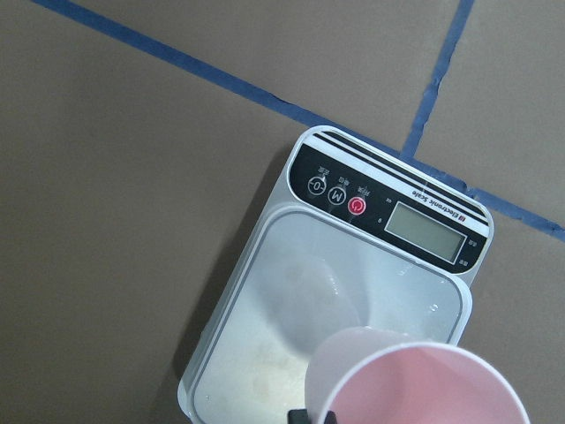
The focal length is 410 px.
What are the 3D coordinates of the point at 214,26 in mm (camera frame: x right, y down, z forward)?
(-45, -122, 268)

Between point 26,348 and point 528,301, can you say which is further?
point 528,301

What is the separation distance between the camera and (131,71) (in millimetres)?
263

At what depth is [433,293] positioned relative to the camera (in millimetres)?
261

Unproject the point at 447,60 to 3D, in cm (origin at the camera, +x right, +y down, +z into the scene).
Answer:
(11.5, -10.8, 28.7)

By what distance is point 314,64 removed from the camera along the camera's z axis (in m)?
0.277

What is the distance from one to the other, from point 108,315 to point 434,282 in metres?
0.212

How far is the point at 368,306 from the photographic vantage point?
0.839 ft

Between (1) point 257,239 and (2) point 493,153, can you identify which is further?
(2) point 493,153

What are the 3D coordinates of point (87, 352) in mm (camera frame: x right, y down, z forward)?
(-127, 90, 268)

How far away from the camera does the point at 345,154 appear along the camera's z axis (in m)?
0.264

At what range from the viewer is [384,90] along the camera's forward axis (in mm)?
283

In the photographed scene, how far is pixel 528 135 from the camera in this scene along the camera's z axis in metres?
0.297

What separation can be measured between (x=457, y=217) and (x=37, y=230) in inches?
10.73

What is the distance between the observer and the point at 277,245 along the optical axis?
0.248 metres

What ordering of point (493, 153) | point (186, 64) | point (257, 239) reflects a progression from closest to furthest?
1. point (257, 239)
2. point (186, 64)
3. point (493, 153)

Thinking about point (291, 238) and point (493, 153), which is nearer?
point (291, 238)

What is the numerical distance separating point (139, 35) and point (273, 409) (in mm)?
250

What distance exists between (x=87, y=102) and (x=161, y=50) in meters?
0.057

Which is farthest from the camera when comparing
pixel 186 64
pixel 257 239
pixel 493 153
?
pixel 493 153

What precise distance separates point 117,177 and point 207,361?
129mm

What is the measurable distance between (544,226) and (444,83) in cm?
12.9

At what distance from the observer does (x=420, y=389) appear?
0.715ft
